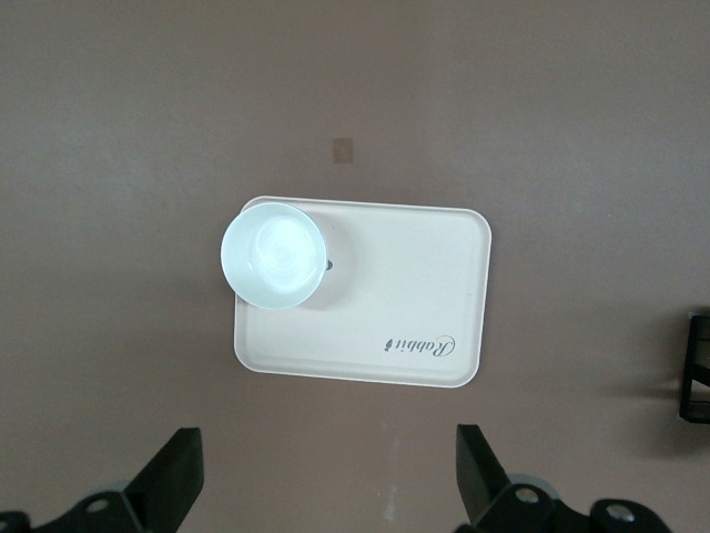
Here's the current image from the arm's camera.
Can the camera see the cream tray right now? (yes/no)
yes
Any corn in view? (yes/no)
no
